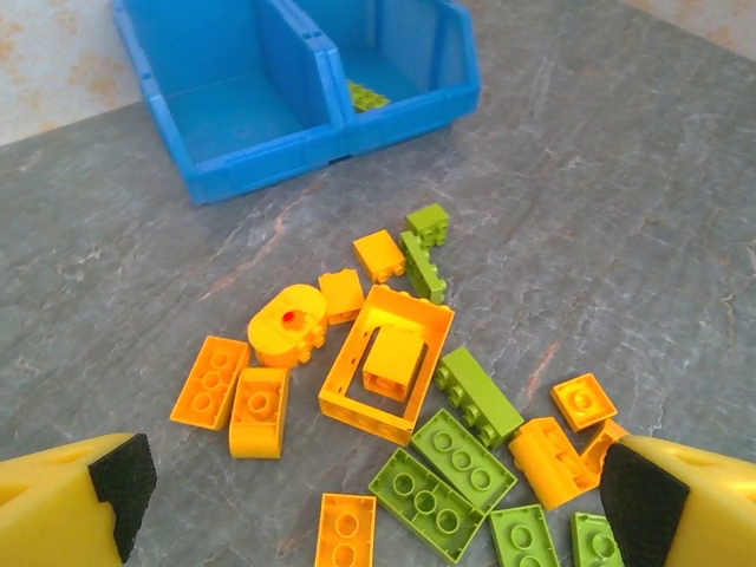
Quick one: depth of the green brick at x=423, y=502 (inches)? A rough figure will do. Answer in JSON.
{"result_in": 11}
